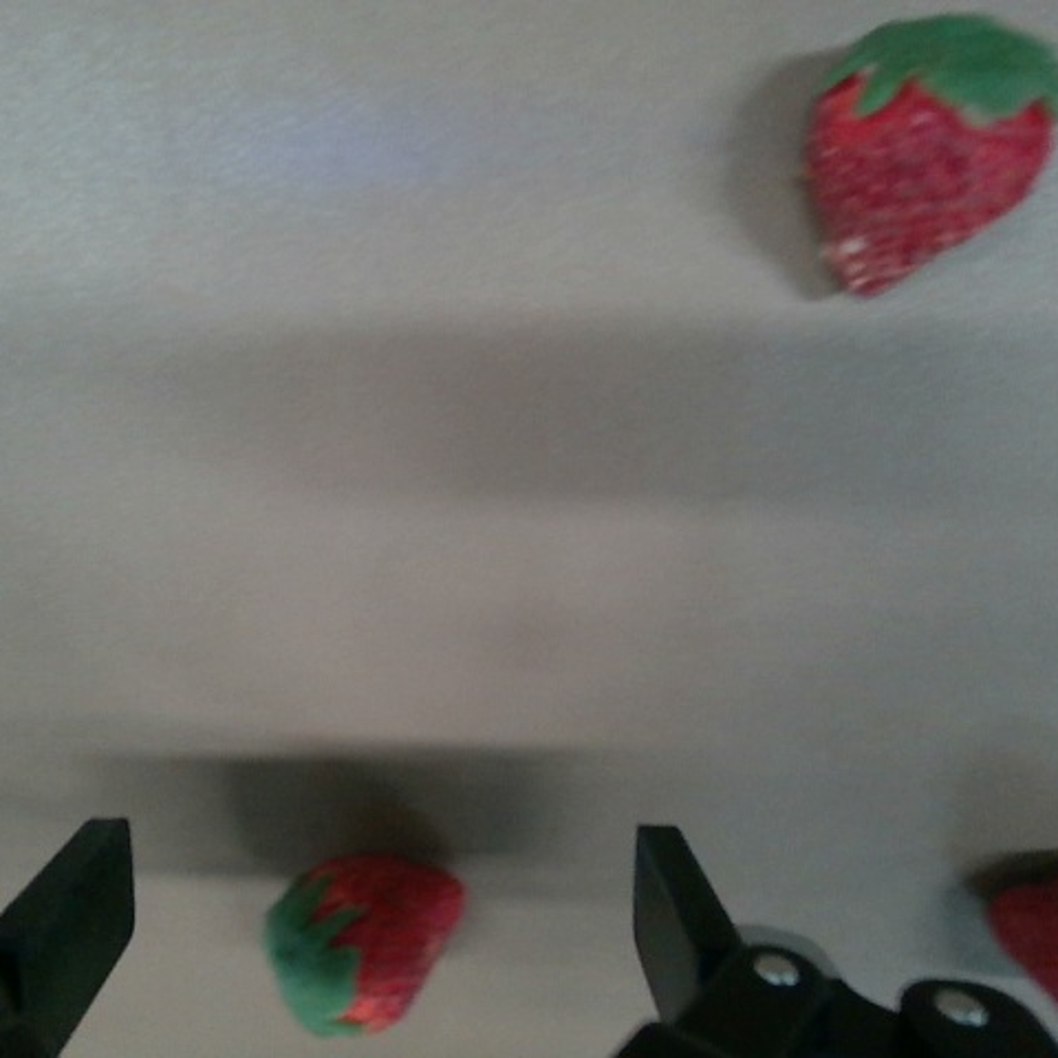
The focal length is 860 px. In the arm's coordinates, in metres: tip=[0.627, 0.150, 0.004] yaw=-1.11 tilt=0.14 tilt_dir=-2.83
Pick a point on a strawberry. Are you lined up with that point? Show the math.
Strawberry: pixel (931, 137)
Spot straight below the gripper: (396, 811)
Offset right in the image ≈ 0.078 m
Offset up in the image ≈ 0.121 m
Image right, in the arm's axes = (cos(yaw), sin(yaw)) = (cos(-1.11), sin(-1.11)) = (0.445, -0.896)
Image up, in the arm's axes = (-sin(yaw), cos(yaw)) = (0.896, 0.445)
Move = offset right · image right + offset up · image up = 0.078 · (0.445, -0.896) + 0.121 · (0.896, 0.445) = (0.143, -0.016) m
Target = tip + move = (0.627, 0.150) + (0.143, -0.016) = (0.770, 0.134) m
Distance to move = √(0.143² + (-0.016)²) = 0.144 m
Lined up (within 0.02 m)? 0.144 ≥ 0.02, so no
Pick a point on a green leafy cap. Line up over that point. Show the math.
Green leafy cap: pixel (979, 65)
Spot straight below the gripper: (396, 811)
Offset right in the image ≈ 0.083 m
Offset up in the image ≈ 0.129 m
Image right, in the arm's axes = (cos(yaw), sin(yaw)) = (cos(-1.11), sin(-1.11)) = (0.445, -0.896)
Image up, in the arm's axes = (-sin(yaw), cos(yaw)) = (0.896, 0.445)
Move = offset right · image right + offset up · image up = 0.083 · (0.445, -0.896) + 0.129 · (0.896, 0.445) = (0.153, -0.017) m
Target = tip + move = (0.627, 0.150) + (0.153, -0.017) = (0.780, 0.133) m
Distance to move = √(0.153² + (-0.017)²) = 0.154 m
Lined up before moving (within 0.02 m)? 0.154 ≥ 0.02, so no
